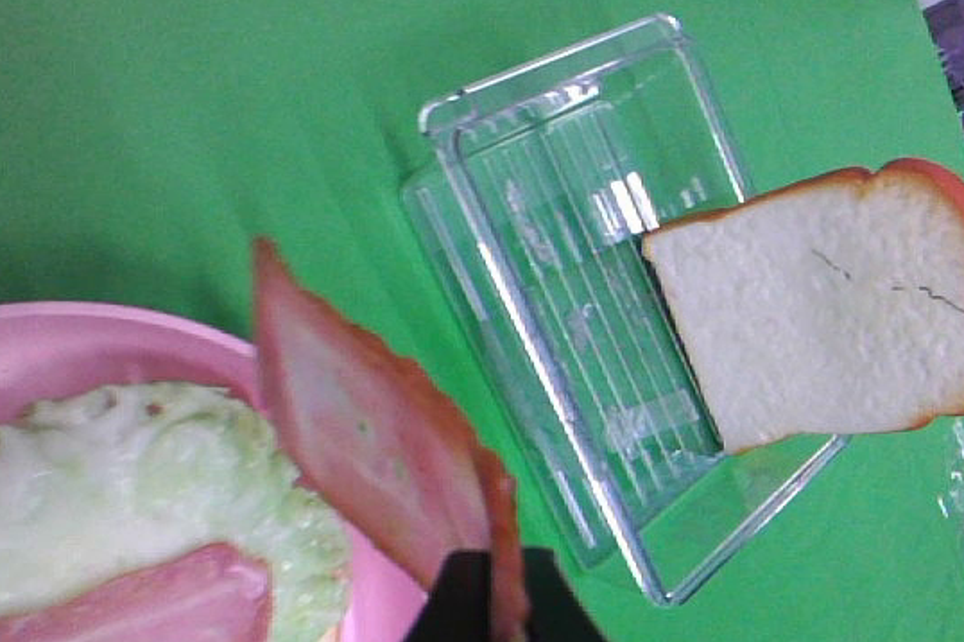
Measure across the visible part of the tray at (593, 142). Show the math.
True span ≈ 19.5 cm
Edge pixels: (525, 65), (723, 563)
Apparent span = √((723 - 525)² + (563 - 65)²) = 536 px
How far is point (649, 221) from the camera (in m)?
0.399
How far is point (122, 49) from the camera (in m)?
0.283
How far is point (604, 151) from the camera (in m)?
0.389
